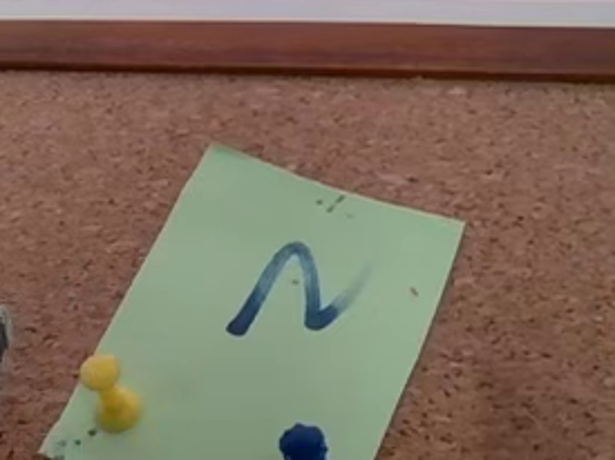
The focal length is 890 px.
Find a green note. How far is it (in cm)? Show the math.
Location: (262, 342)
Endpoints: (129, 289), (398, 399)
Size in pixels = sqrt((398 - 129)**2 + (399 - 289)**2) = 291 px
Actual size ~ 5.2 cm
Depth = focal length * actual size / size in pixels = 890 * 5.2 / 291 = 15.9 cm
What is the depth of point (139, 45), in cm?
21.2
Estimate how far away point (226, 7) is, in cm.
24.0
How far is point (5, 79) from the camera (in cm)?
21.3
